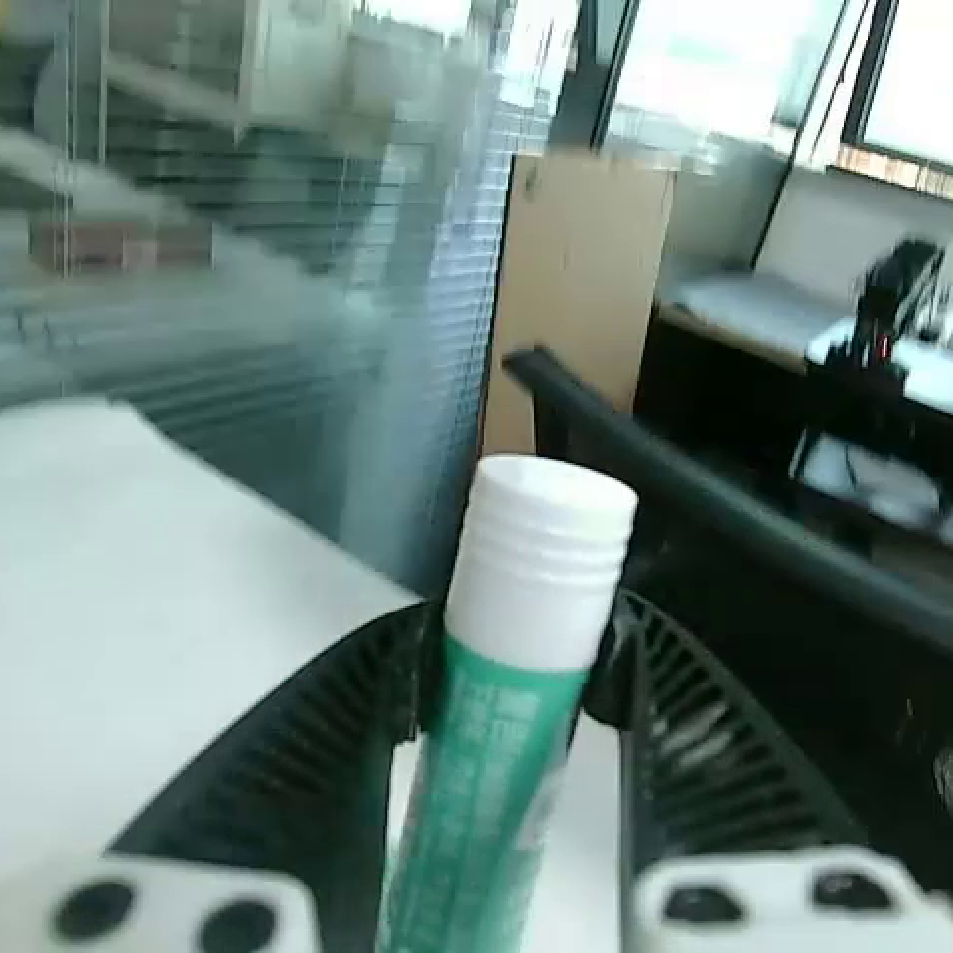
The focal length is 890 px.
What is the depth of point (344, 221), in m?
0.971
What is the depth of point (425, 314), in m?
1.137
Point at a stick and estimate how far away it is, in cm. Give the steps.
Pixel: (519, 678)
Opposite edges: (436, 699), (572, 728)
Apparent size = sqrt((572 - 436)^2 + (728 - 699)^2) = 139 px
Physical size ≈ 2.0 cm
Distance from the camera = focal length * physical size / apparent size = 890 * 2.0 / 139 = 12.8 cm
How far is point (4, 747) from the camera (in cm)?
43.9
